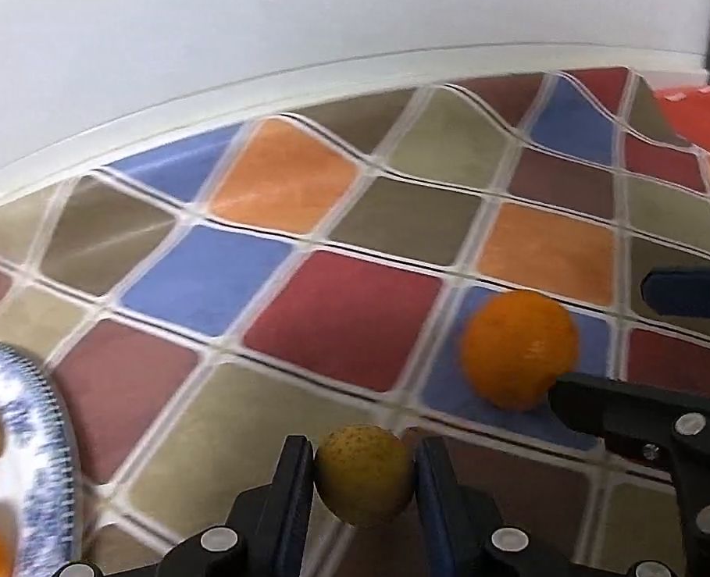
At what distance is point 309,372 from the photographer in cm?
17.8

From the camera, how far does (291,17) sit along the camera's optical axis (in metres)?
0.254

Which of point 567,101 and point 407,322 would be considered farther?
point 567,101

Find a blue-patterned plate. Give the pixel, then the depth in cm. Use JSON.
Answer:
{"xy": [53, 422], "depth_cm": 14.9}

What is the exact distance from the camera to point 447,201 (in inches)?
10.30

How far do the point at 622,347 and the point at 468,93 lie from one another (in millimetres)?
194

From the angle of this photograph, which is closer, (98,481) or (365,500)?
(365,500)

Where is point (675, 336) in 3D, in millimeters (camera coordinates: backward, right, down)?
(-179, 143, 19)

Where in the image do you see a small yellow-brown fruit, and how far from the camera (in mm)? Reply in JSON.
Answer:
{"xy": [363, 472], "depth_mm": 108}

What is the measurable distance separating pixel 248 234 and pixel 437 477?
0.590ft

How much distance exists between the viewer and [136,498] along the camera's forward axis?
5.51 inches

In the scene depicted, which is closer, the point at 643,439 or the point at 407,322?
the point at 643,439

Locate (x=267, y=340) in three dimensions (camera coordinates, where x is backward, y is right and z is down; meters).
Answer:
(-0.191, -0.035, 0.021)

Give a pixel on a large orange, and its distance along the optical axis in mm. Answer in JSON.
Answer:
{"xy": [519, 348], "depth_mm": 143}

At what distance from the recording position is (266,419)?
0.535ft

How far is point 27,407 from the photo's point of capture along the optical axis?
0.512 feet

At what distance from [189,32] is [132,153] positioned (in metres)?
0.076

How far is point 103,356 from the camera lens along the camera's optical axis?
0.619ft

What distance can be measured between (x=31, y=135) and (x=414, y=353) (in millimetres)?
246

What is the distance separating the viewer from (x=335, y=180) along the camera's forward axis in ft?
0.905
